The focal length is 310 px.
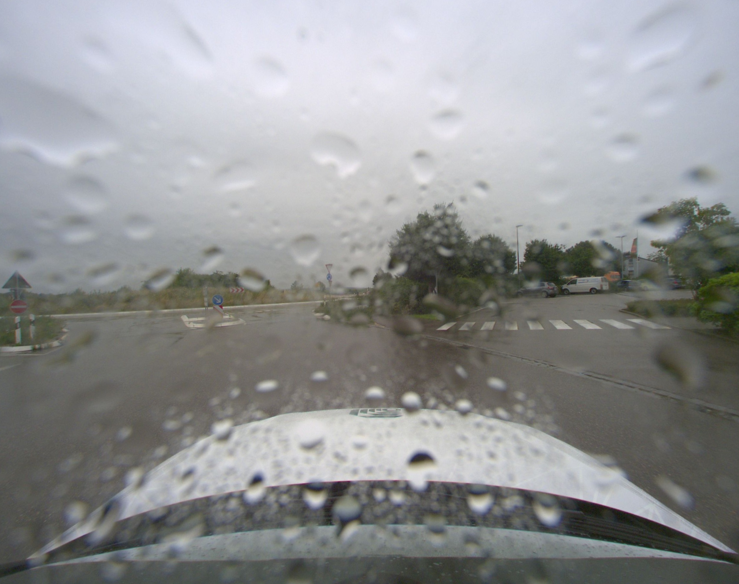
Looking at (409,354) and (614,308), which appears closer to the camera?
(409,354)

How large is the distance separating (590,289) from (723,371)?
1442 inches

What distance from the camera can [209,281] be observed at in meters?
48.9

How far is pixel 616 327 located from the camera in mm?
9655

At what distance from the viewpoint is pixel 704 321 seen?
799 cm

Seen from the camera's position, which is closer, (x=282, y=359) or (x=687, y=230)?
(x=282, y=359)

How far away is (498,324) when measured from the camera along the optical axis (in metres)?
12.0

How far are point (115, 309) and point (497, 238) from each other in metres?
41.0

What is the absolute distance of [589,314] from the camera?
12.9 metres

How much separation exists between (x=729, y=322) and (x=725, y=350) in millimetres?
1807

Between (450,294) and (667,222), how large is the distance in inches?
411

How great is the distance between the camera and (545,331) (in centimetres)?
983

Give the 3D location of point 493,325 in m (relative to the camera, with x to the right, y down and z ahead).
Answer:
(4.75, 1.27, 11.98)

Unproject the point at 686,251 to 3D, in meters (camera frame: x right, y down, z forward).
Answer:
(11.37, -1.44, 11.21)

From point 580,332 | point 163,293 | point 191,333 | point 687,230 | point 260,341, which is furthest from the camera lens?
point 163,293

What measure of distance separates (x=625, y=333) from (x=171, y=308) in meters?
35.0

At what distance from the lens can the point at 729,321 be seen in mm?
7358

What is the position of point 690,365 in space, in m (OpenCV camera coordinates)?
(5.53, 1.24, 5.40)

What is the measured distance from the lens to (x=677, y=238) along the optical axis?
11.5m

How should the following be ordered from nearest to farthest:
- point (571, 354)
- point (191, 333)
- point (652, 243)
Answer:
point (571, 354) < point (652, 243) < point (191, 333)

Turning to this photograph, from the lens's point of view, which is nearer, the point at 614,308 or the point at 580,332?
the point at 580,332

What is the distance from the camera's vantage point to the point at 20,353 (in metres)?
11.9

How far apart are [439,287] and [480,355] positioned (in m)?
13.6
